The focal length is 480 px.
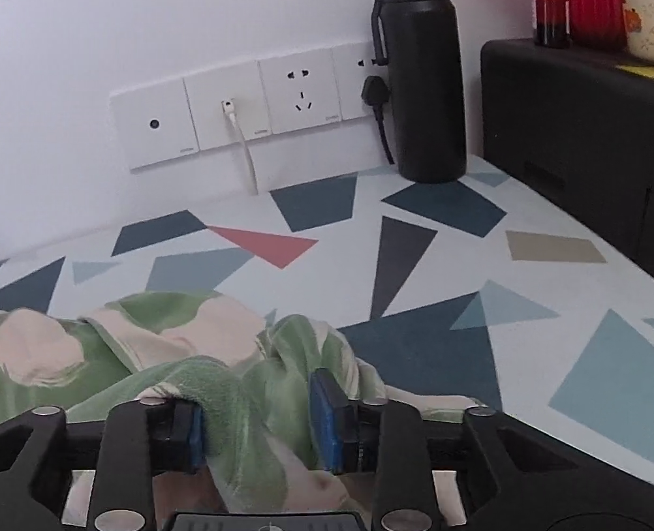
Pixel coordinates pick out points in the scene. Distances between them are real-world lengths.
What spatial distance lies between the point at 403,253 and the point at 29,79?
1.456 feet

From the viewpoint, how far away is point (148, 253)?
1.560ft

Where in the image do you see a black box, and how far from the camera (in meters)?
(626, 122), 0.354 meters

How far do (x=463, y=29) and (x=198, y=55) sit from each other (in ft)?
1.07

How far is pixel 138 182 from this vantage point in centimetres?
53.8

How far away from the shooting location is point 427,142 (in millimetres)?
517

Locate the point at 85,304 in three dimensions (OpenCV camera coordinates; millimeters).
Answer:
(-220, 37, 409)

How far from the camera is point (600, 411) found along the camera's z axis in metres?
0.24

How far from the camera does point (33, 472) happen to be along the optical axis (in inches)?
2.35

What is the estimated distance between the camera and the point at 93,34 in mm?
450

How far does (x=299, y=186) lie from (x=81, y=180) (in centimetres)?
25.9

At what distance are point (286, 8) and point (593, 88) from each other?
0.34 metres

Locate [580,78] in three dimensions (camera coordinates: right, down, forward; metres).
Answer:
(0.244, -0.172, 0.394)

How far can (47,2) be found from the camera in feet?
1.37

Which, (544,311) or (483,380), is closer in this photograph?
(483,380)

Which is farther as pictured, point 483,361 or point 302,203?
point 302,203

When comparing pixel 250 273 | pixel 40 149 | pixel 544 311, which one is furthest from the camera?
pixel 40 149

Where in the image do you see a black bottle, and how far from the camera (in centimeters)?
[421,69], 47.5 centimeters

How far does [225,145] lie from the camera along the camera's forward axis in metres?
0.55
